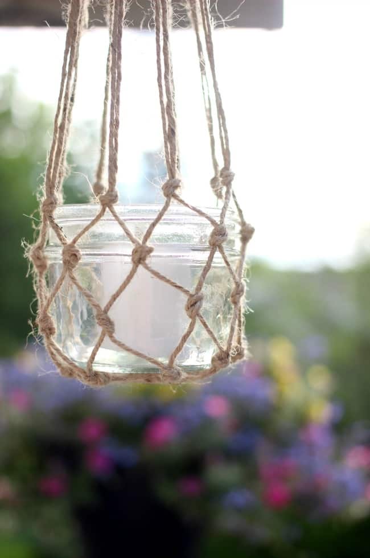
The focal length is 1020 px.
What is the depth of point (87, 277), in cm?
47.5
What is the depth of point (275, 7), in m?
0.562
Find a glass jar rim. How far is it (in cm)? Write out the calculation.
Pixel: (138, 213)
Edges: (54, 213), (237, 216)
Size in pixels = √((237 − 54)² + (216 − 213)²) = 183 px
True size ≈ 8.5 cm
Depth = focal length × true size / size in pixels = 1020 × 8.5 / 183 = 47.4 cm
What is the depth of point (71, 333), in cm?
48.6
